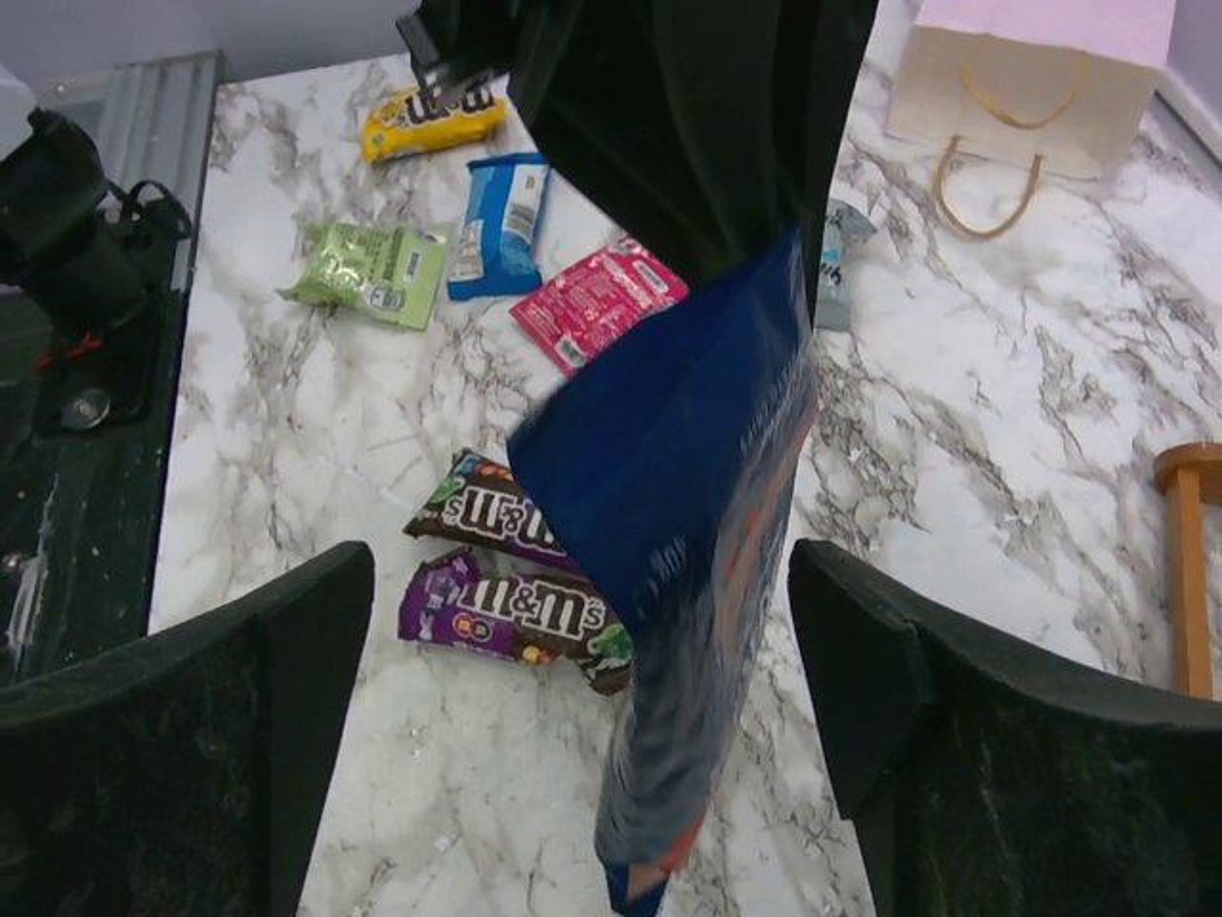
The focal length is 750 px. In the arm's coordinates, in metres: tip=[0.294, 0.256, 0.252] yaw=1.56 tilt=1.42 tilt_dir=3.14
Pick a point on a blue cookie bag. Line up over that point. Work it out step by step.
Blue cookie bag: at (655, 463)
Going straight down, the gripper lands at: (580, 554)
Gap right in the picture: about 0.015 m
Gap up in the picture: about -0.003 m
Picture right, in the arm's axes = (cos(yaw), sin(yaw)) = (cos(1.56), sin(1.56)) = (0.011, 1.000)
Picture up, in the arm's axes = (-sin(yaw), cos(yaw)) = (-1.000, 0.011)
Move = gap right * picture right + gap up * picture up = 0.015 * (0.011, 1.000) + (-0.003) * (-1.000, 0.011) = (0.003, 0.015) m
Goal = tip + move = (0.294, 0.256) + (0.003, 0.015) = (0.297, 0.271) m
Distance to move = sqrt(0.003^2 + 0.015^2) = 0.015 m
Lined up before the move (within 0.02 m)? 0.015 < 0.02, so yes
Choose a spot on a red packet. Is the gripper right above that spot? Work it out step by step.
Red packet: at (621, 285)
Going straight down, the gripper lands at: (580, 554)
Gap right in the picture: about 0.006 m
Gap up in the picture: about 0.281 m
Picture right, in the arm's axes = (cos(yaw), sin(yaw)) = (cos(1.56), sin(1.56)) = (0.011, 1.000)
Picture up, in the arm's axes = (-sin(yaw), cos(yaw)) = (-1.000, 0.011)
Move = gap right * picture right + gap up * picture up = 0.006 * (0.011, 1.000) + 0.281 * (-1.000, 0.011) = (-0.281, 0.009) m
Goal = tip + move = (0.294, 0.256) + (-0.281, 0.009) = (0.013, 0.265) m
Distance to move = sqrt((-0.281)^2 + 0.009^2) = 0.281 m
Lined up (within 0.02 m)? 0.281 >= 0.02, so no
